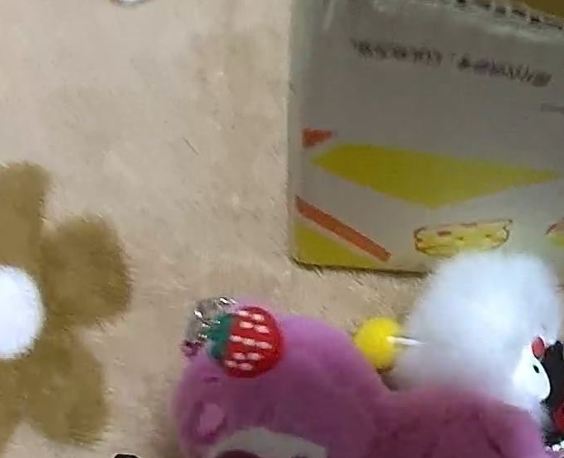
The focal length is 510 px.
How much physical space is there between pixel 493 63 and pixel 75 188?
0.15m

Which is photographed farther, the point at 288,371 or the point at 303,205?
the point at 303,205

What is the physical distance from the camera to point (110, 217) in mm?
177

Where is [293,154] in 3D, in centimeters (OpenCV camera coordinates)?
(0.2, -1.7, 11.4)

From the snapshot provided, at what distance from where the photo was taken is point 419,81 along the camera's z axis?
0.09 meters

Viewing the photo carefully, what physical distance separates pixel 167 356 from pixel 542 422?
0.11 metres

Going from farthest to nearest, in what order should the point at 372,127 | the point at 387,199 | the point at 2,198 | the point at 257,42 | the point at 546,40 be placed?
1. the point at 257,42
2. the point at 2,198
3. the point at 387,199
4. the point at 372,127
5. the point at 546,40

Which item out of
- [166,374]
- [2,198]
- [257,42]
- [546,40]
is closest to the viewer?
[546,40]

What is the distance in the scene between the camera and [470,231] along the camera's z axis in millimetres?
134

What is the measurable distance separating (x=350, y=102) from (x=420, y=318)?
0.06m

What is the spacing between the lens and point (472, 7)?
70 mm

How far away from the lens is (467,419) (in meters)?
0.09

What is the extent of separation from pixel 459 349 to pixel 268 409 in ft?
0.16

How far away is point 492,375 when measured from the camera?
0.11 metres

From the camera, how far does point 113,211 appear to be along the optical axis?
178mm

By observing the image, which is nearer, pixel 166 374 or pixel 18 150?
pixel 166 374

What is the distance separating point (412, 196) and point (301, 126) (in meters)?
0.04

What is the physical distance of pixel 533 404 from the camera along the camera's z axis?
0.11 metres

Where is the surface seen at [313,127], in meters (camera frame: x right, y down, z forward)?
(0.006, -0.021, 0.102)

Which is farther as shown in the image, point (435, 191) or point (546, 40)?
point (435, 191)

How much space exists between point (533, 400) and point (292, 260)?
88 millimetres

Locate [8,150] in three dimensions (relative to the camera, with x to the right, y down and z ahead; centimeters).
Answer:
(-11.8, -3.8, 19.5)

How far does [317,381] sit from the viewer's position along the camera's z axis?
0.327ft
